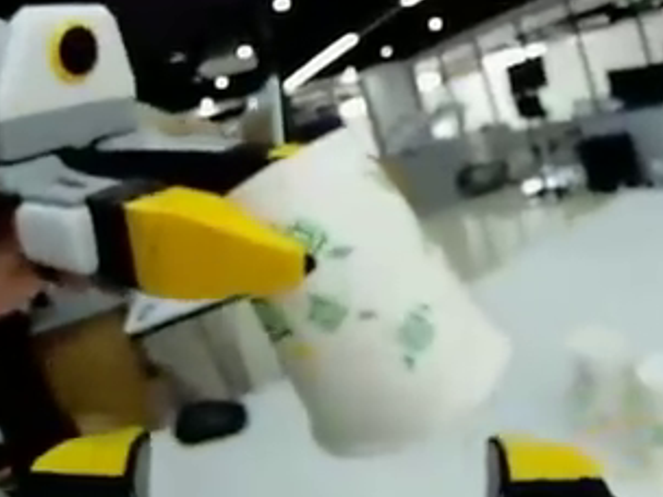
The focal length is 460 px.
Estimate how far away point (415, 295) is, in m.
0.122
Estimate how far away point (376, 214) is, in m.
0.125
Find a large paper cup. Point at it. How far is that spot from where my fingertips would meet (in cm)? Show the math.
Where the fingertips would meet: pixel (352, 424), depth ≈ 12.8 cm
Large paper cup: pixel (389, 349), depth ≈ 11.9 cm
Forward = object depth - fingertip depth = 11.9 - 12.8 = -0.9 cm
Right of the fingertips ≈ 0.9 cm
Down from the fingertips ≈ -2.5 cm
Distance = sqrt(forward^2 + right^2 + down^2) = sqrt((-0.9)^2 + 0.9^2 + (-2.5)^2) = 2.8 cm
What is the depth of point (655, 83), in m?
3.827
